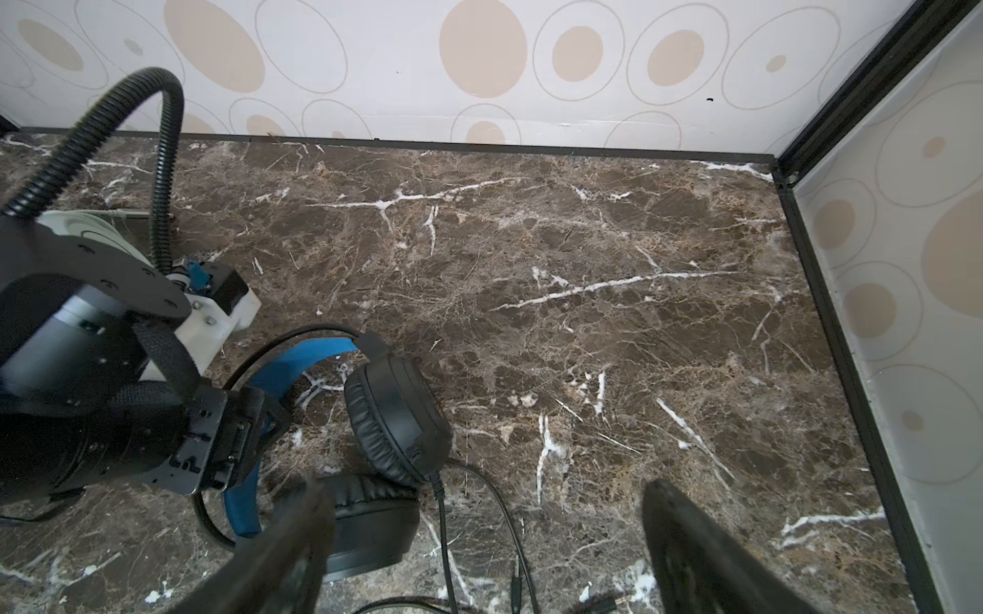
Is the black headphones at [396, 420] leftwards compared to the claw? Yep.
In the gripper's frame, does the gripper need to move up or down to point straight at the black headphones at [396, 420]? Down.
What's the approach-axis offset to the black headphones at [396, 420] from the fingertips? About 118 mm.
